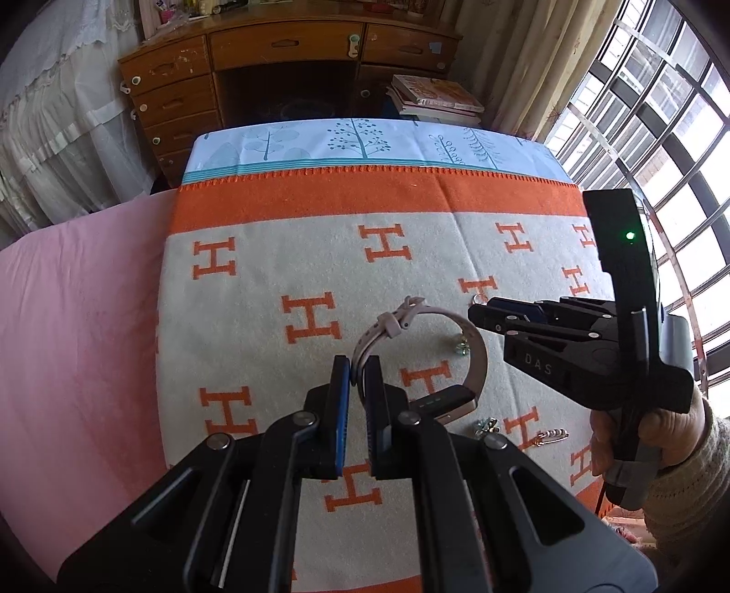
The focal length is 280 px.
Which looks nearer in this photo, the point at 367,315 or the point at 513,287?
the point at 367,315

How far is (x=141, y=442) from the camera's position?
0.193 m

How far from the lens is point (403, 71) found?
77.5 centimetres

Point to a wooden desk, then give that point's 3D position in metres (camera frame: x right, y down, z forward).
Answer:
(283,59), at (-0.247, -0.751, 0.681)

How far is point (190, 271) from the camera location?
0.810ft

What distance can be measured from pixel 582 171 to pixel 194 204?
101.4 cm

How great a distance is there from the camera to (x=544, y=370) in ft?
0.378

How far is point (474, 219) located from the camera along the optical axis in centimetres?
31.7

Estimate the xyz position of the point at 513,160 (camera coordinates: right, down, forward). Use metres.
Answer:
(0.268, -0.217, 0.396)

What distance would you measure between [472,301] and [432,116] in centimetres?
66.0

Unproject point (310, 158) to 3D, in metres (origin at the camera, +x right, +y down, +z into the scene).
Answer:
(-0.060, -0.162, 0.329)

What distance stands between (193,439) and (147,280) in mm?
266

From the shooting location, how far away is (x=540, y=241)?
0.322 metres

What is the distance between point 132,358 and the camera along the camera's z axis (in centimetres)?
24.5

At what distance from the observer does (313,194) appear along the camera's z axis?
0.302 m

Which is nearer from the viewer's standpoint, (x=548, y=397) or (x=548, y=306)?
(x=548, y=306)

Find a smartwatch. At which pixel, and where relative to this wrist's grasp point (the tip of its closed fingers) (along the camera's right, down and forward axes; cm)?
(474, 346), offset (6.1, -0.3, 0.5)

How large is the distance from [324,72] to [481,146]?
732 mm

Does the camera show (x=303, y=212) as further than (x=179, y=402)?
Yes

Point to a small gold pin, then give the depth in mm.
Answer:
(552, 435), 214 mm

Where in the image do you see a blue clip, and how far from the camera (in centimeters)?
(486, 426), 21.7 centimeters

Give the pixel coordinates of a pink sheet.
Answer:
[77, 329]
